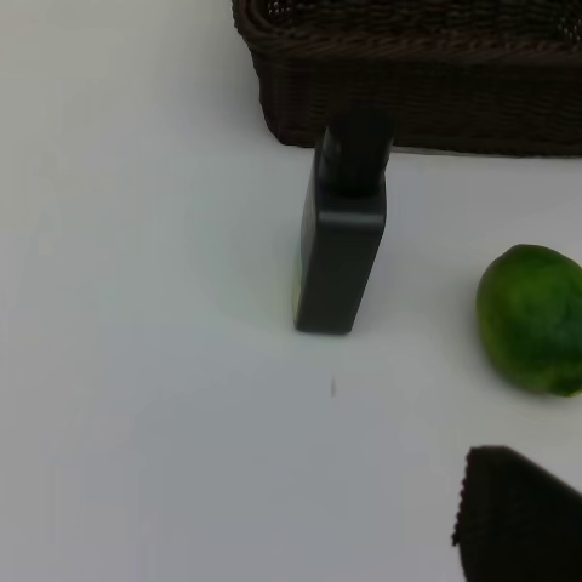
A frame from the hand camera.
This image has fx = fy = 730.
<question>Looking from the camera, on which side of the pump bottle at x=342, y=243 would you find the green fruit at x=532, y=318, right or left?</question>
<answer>right</answer>
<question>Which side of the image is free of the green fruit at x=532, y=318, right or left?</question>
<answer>left</answer>
